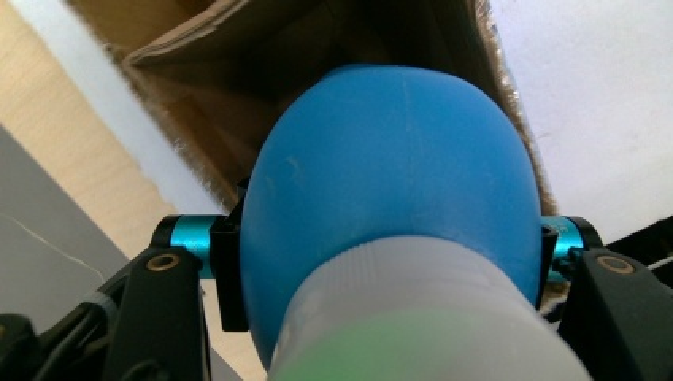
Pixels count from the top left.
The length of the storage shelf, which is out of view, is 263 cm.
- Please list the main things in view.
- Blue and white bottle-like object, gripper jaws, cardboard box
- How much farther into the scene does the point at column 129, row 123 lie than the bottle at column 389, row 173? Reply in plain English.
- Approximately 19.5 cm.
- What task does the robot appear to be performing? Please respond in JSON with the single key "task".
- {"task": "holding a blue and white object over or beside an open cardboard box, possibly to place it in or remove it"}
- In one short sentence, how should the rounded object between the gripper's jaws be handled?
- Grip it firmly but gently on both sides so that its smooth, rounded surface does not slip.
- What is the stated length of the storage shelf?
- 263 cm
